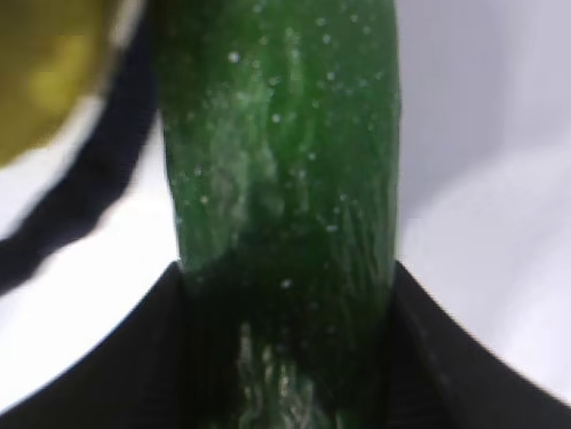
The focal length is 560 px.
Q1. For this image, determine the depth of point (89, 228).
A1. 17.3 cm

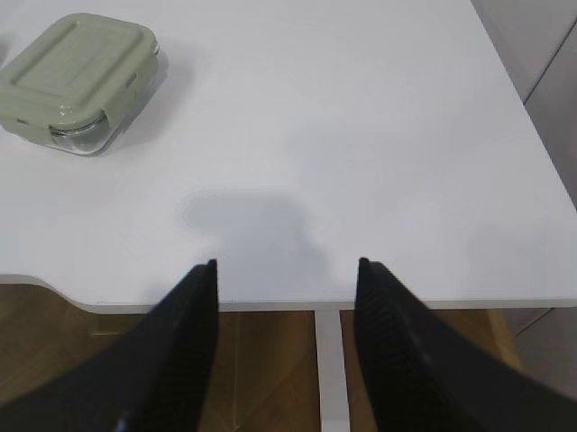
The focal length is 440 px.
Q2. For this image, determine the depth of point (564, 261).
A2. 36.1 cm

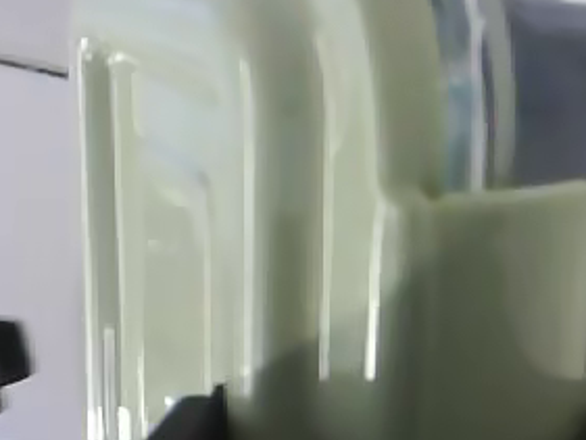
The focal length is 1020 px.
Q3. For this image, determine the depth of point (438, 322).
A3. 9.1 cm

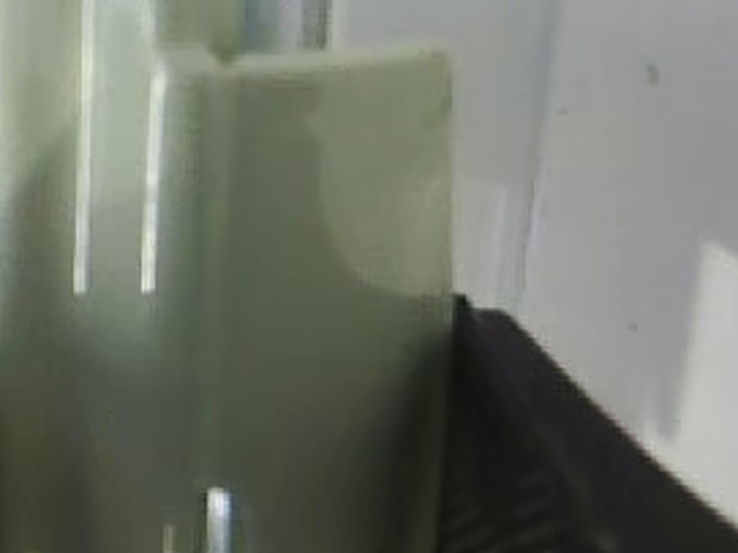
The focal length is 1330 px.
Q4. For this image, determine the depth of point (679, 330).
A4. 15.6 cm

